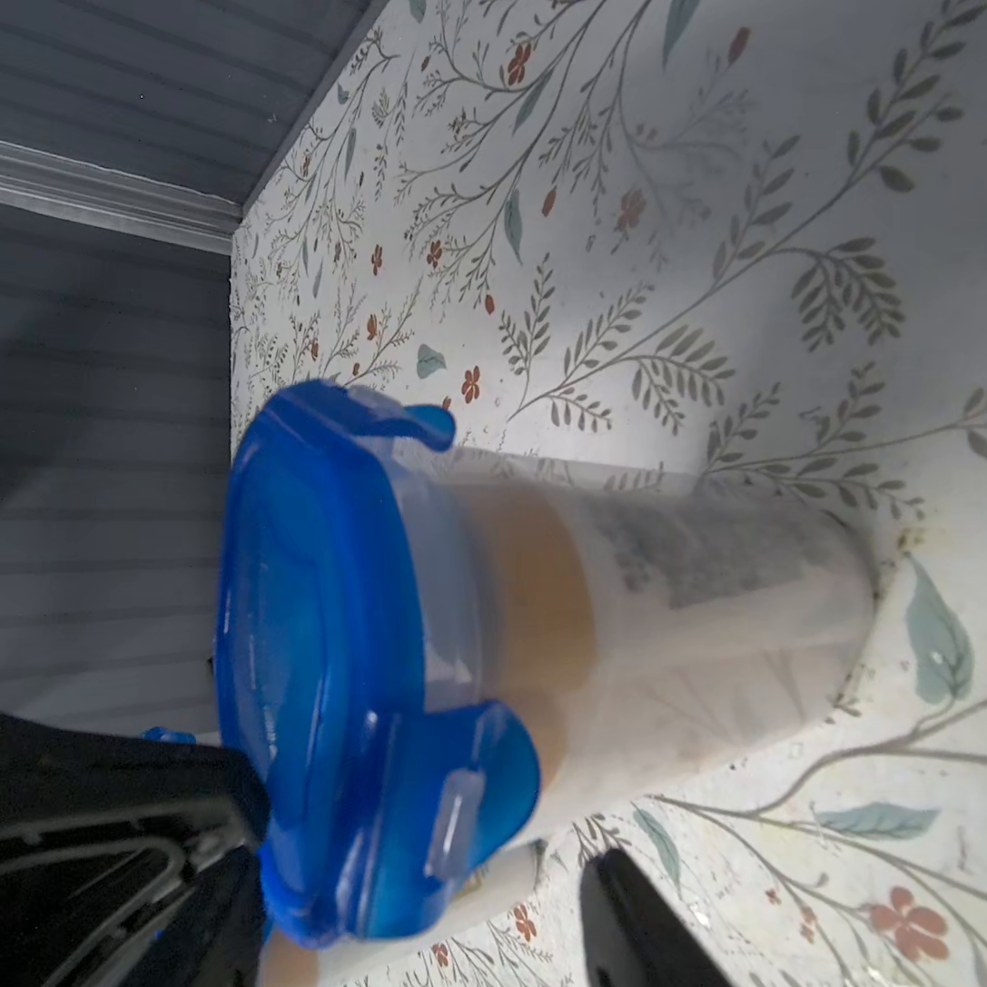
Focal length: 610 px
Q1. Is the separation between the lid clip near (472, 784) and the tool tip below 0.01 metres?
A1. no

